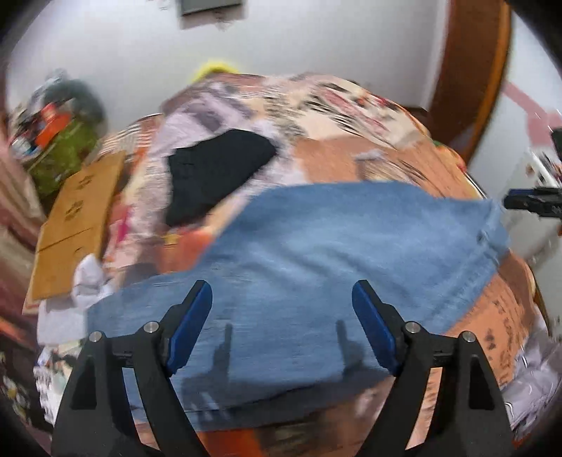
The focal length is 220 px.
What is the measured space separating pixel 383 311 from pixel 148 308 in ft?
0.820

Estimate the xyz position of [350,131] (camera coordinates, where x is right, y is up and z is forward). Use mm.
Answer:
(145, 205, 418)

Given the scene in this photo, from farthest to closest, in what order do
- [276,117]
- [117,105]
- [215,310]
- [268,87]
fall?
[117,105], [268,87], [276,117], [215,310]

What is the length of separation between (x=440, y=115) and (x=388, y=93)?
630mm

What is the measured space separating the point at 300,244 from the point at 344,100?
53.4 centimetres

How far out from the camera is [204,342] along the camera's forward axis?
0.171 meters

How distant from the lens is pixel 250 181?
15.14 inches

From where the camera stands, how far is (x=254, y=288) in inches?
7.90

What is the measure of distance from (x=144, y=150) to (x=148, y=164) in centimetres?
31.3

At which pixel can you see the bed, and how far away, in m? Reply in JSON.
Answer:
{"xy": [351, 154], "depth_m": 0.379}

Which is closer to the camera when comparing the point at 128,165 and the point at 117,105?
the point at 128,165

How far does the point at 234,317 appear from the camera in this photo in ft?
0.601

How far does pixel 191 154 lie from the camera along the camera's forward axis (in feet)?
1.515

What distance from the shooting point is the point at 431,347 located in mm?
55

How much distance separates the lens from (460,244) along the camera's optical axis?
0.718ft

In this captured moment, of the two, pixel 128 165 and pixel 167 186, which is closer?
pixel 167 186

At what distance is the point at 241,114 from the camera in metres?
0.568

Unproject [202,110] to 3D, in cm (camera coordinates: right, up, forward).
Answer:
(-24.8, 36.0, 56.6)
